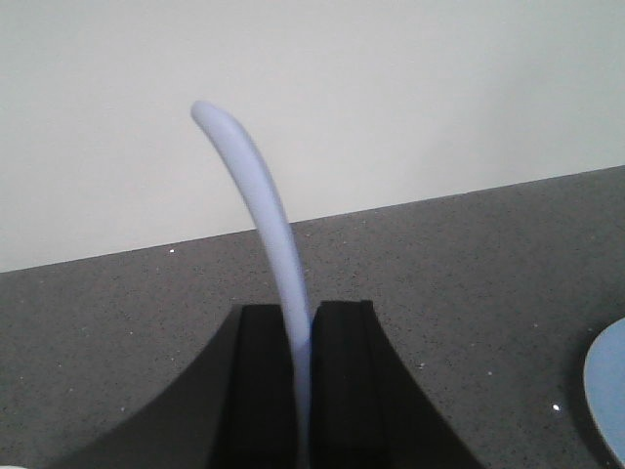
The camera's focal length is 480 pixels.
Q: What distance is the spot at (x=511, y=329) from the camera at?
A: Approximately 47.2 cm.
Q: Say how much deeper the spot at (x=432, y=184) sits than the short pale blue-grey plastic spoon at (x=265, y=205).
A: Approximately 58.5 cm.
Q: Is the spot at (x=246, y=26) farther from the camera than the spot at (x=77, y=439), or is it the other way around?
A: The spot at (x=246, y=26).
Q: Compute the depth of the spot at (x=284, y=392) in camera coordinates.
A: Approximately 8.4 cm.
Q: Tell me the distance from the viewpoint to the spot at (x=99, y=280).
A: Approximately 61.4 cm.
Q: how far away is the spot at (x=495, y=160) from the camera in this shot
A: Approximately 67.1 cm.
